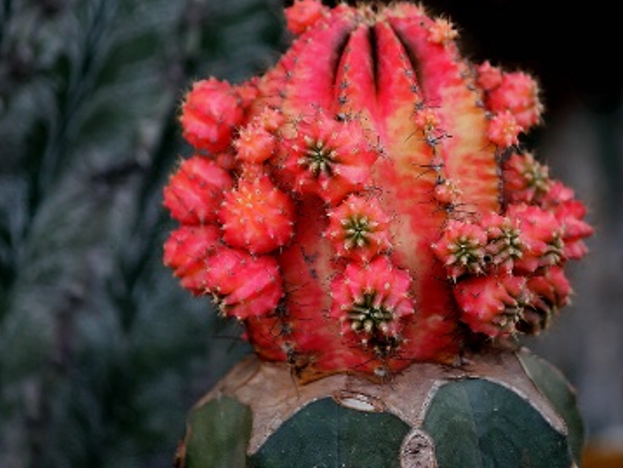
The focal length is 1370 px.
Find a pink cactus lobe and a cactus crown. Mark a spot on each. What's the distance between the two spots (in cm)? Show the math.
Pink cactus lobe: pixel (328, 159), depth ≈ 20.2 cm
Cactus crown: pixel (369, 199), depth ≈ 20.4 cm
Difference in the image plane ≈ 0.9 cm
Depth difference = 20.4 − 20.2 = 0.2 cm
Total distance = √(difference in the image plane² + depth difference²) = √(0.9² + 0.2²) = 0.9 cm
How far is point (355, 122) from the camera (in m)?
0.206
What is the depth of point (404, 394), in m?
0.204
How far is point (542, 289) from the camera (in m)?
0.219
